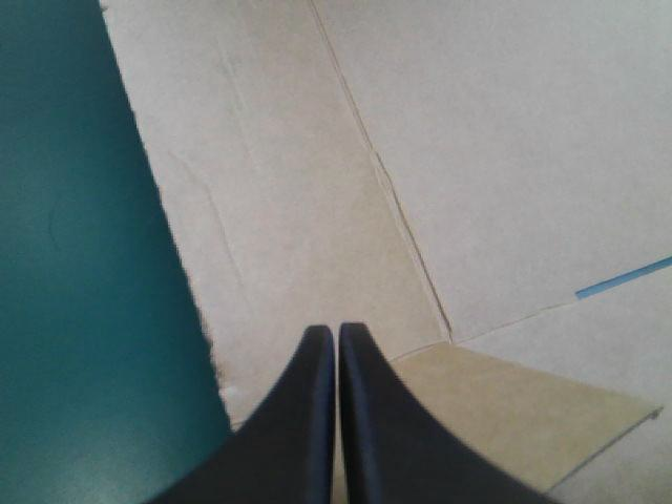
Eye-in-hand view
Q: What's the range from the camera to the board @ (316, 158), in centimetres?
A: 21.6 centimetres
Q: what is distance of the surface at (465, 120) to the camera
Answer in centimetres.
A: 22.7 centimetres
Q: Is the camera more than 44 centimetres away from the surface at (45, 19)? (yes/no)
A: no
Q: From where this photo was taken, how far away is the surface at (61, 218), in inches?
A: 8.6 inches
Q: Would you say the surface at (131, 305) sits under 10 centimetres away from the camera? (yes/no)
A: no
